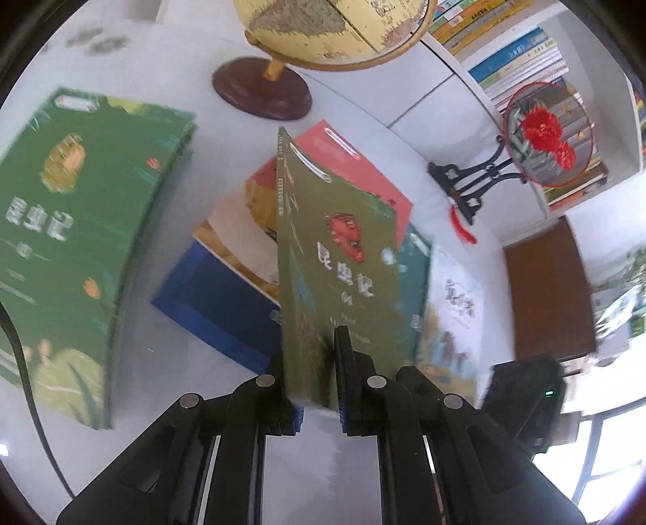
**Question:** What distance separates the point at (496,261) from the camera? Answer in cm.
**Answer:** 51.3 centimeters from the camera.

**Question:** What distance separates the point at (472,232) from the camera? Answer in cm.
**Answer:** 45.6 centimeters from the camera.

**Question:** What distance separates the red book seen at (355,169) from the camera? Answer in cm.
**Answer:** 27.4 centimeters from the camera.

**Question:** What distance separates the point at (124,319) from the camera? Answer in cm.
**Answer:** 12.2 centimeters from the camera.

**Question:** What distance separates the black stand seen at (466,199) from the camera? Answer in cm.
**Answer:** 43.7 centimeters from the camera.

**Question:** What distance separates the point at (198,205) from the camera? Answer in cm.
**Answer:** 17.3 centimeters from the camera.

